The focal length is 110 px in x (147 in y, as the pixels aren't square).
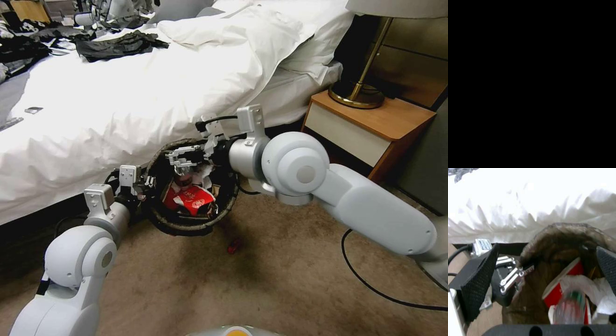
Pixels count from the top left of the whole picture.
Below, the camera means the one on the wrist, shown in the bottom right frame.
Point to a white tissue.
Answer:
[604, 298]

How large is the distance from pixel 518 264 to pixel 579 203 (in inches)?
5.97

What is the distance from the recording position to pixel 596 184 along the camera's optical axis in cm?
17.7

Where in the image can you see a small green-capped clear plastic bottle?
[570, 308]

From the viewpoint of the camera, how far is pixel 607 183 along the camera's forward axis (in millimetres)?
170

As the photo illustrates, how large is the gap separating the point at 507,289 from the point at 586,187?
0.635 feet

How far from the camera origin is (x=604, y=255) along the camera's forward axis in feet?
0.329

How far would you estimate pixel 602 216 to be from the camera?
186 mm

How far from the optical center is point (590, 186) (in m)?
0.181

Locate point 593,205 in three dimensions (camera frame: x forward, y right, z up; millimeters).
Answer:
(182, 102, 58)

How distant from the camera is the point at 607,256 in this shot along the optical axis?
0.313 feet

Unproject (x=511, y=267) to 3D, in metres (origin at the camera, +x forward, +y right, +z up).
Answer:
(0.258, -0.045, -0.026)

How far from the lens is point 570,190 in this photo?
0.195 m

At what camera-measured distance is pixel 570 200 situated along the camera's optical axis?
0.642 feet

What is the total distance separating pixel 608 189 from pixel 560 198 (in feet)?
0.251
